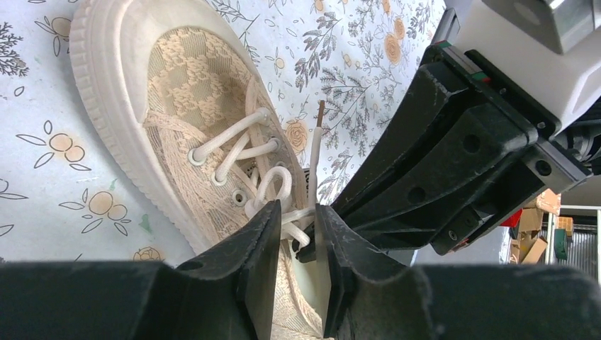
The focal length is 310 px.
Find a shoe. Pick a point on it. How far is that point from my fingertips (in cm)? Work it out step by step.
Where the fingertips would meet: at (297, 211), depth ≈ 14.9 cm
Shoe: at (173, 93), depth ≈ 16.0 cm
Ahead = object depth - fingertip depth = 16.0 - 14.9 = 1.1 cm
Right of the fingertips ≈ -6.6 cm
Down from the fingertips ≈ -6.1 cm
Straight-line distance = sqrt(ahead^2 + right^2 + down^2) = sqrt(1.1^2 + (-6.6)^2 + (-6.1)^2) = 9.1 cm
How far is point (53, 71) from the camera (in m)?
0.155
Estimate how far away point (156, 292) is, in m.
0.033
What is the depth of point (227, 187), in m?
0.162
